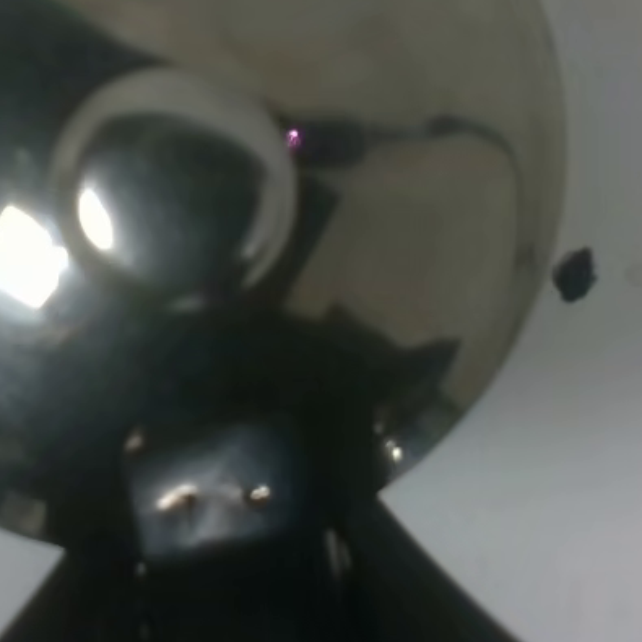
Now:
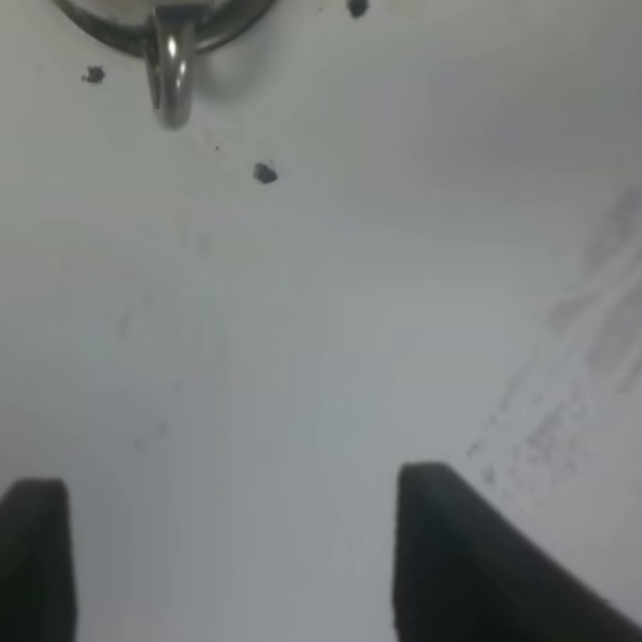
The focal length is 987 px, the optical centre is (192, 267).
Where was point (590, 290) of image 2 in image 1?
out of view
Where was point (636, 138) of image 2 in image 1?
out of view
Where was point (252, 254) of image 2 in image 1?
out of view
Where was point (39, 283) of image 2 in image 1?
out of view
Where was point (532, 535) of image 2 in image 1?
out of view
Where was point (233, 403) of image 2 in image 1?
out of view
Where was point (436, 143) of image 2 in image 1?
out of view
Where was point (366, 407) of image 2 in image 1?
out of view
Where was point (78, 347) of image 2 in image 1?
out of view
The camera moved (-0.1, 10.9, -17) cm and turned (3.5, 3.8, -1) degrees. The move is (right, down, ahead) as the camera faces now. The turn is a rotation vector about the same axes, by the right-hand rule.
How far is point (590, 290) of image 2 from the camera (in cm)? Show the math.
Match in image 1: out of view, so can't triangulate
Depth by eye ≈ 36.9 cm
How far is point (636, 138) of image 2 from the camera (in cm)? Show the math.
Match in image 1: out of view, so can't triangulate
Depth by eye ≈ 36.6 cm
